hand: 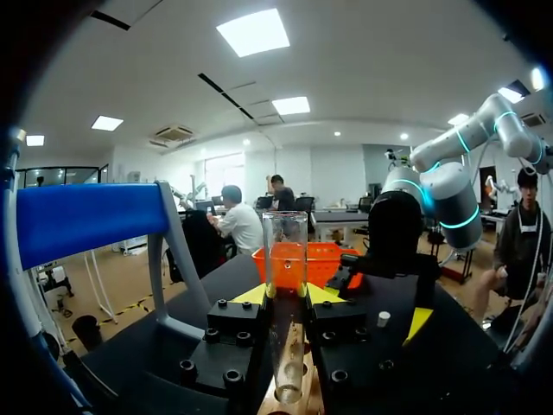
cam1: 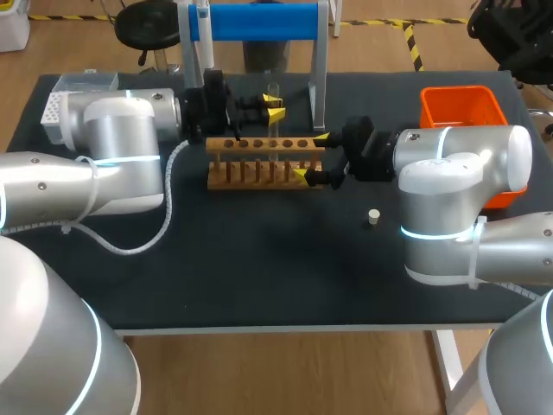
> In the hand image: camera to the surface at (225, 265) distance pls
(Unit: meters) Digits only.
0.63
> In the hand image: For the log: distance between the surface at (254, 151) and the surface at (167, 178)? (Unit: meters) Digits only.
2.75
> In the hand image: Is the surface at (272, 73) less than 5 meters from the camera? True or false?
True
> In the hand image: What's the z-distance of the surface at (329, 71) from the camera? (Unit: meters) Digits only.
1.80
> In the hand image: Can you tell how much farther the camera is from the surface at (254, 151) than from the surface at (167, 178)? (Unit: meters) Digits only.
0.92
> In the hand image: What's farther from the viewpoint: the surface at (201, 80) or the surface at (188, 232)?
surface at (201, 80)
